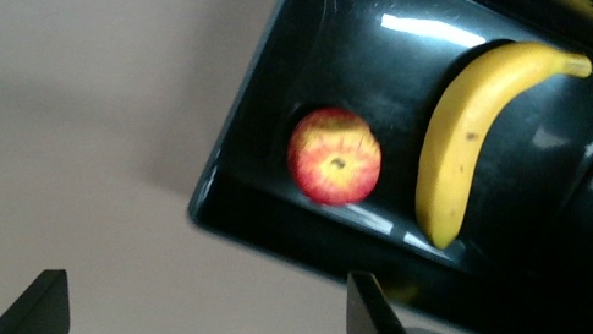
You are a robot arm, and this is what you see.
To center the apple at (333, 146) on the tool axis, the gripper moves 7.9 cm right and 2.6 cm up.
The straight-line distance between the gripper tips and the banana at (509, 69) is 30.7 cm.
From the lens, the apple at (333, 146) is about 34.1 cm away.
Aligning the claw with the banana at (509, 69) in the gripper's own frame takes 21.7 cm right and 8.2 cm up.
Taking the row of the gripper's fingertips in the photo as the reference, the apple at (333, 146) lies above it.
